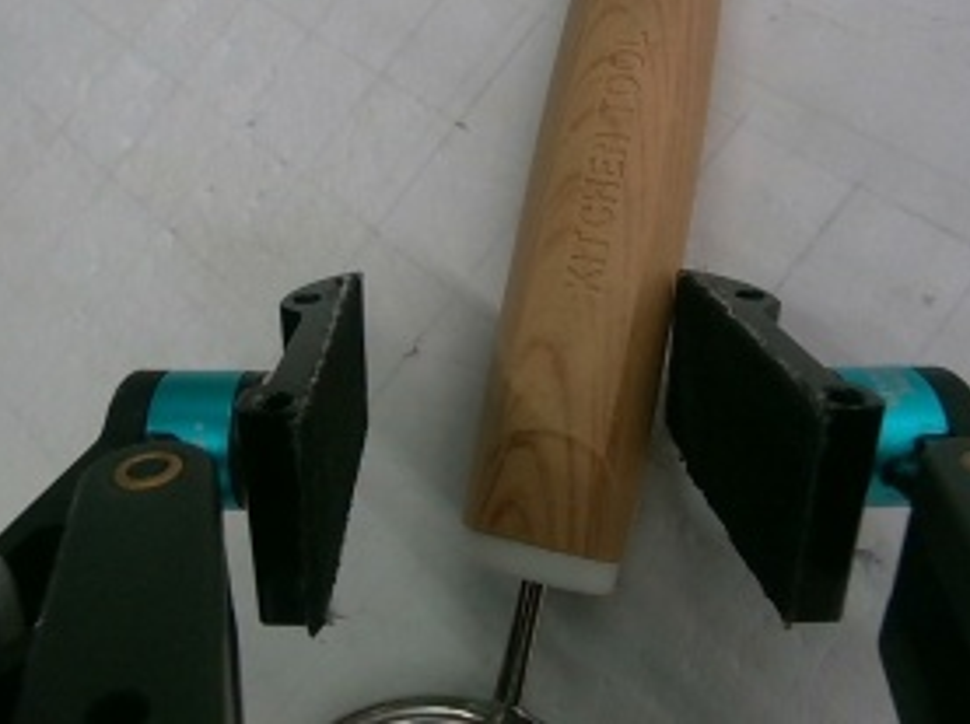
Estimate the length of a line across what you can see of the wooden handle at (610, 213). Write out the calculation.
True size ≈ 2.3 cm
Edge pixels: (527, 198), (685, 228)
Apparent size = √((685 - 527)² + (228 - 198)²) = 161 px
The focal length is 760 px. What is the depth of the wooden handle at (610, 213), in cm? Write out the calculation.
Distance = focal length × true size / apparent size = 760 × 2.3 / 161 = 10.9 cm
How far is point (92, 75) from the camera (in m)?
0.167
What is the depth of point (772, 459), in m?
0.073
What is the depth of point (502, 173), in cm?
12.7
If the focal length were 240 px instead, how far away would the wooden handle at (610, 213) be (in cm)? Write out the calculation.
Distance = focal length × true size / apparent size = 240 × 2.3 / 161 = 3.4 cm
